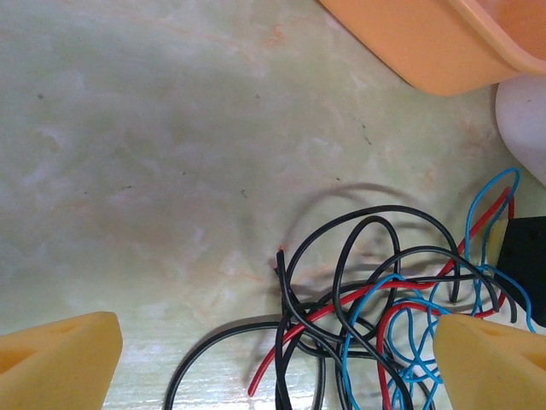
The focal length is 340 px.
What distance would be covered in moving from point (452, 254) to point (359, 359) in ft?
0.261

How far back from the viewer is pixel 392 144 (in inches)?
7.64

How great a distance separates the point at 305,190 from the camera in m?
0.171

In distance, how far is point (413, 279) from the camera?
187mm

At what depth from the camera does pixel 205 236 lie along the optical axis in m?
0.151

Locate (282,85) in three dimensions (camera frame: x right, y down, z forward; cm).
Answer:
(0.5, -6.0, 16.9)

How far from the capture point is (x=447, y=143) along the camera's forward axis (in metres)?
0.211

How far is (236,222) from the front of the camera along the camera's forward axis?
6.17 inches

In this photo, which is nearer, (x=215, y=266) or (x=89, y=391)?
(x=89, y=391)

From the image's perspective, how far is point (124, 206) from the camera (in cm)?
13.9

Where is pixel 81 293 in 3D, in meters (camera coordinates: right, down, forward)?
(-0.076, 0.035, 0.131)

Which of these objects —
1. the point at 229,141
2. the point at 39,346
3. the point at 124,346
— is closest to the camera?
the point at 39,346

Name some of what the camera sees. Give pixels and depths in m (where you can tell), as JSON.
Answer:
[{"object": "orange tray", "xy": [426, 43], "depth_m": 0.157}, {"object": "black cable", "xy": [367, 214]}]

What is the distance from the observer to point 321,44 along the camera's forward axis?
17.9cm

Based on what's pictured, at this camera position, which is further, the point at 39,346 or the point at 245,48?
the point at 245,48

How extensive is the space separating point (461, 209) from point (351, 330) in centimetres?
11.7

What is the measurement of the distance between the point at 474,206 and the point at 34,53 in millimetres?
238

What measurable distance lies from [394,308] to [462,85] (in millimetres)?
123
